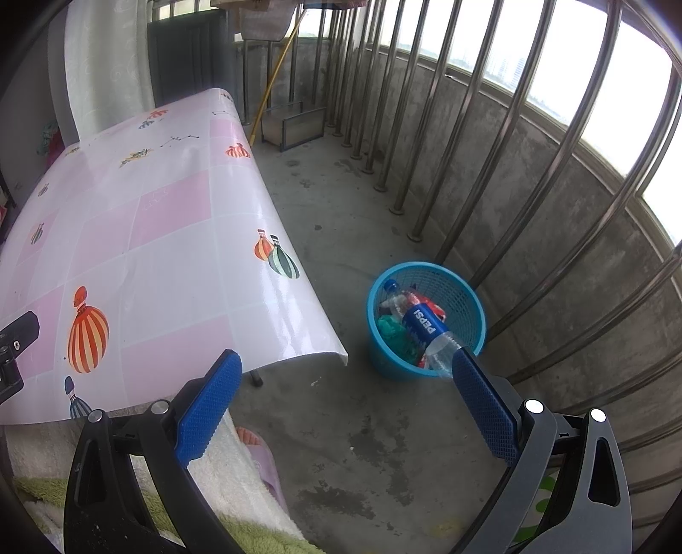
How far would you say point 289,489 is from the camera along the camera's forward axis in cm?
44.1

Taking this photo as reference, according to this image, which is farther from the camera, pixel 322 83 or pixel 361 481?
pixel 322 83

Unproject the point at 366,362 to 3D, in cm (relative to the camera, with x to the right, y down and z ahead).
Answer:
(4.2, 18.9, 63.6)

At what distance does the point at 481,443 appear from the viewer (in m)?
0.534

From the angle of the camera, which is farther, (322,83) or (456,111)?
(322,83)

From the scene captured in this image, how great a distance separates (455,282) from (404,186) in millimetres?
502

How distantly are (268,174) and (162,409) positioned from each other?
1148 millimetres

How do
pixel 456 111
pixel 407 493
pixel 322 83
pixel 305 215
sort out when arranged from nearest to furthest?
pixel 407 493
pixel 456 111
pixel 305 215
pixel 322 83

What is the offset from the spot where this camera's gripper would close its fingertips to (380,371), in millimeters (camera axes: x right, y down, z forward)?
(73, 165, 474)

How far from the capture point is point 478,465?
49.9 centimetres

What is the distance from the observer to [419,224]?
847 mm

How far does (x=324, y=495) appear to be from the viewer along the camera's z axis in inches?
17.45

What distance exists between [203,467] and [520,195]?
800mm

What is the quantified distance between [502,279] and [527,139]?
401 mm

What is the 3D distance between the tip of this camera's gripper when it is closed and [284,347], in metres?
0.037

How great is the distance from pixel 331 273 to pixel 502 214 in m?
0.525

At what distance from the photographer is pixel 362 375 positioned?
615 millimetres

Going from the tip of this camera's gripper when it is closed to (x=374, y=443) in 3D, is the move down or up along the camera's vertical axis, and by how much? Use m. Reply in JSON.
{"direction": "down", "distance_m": 0.320}

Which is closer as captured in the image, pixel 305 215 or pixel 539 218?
pixel 539 218

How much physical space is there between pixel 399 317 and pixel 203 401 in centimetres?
41.5

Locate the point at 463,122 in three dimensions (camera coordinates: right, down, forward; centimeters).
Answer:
(28.9, -41.2, 53.5)

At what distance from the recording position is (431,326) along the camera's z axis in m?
0.393

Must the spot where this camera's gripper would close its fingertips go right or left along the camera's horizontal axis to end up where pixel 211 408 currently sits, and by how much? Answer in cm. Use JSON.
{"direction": "left", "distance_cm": 5.1}

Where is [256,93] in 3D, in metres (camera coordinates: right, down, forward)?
(-0.584, -1.217, 1.283)

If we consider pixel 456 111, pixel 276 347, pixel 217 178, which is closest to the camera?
pixel 276 347

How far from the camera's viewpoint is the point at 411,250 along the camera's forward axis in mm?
885

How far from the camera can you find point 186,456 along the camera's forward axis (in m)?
0.057
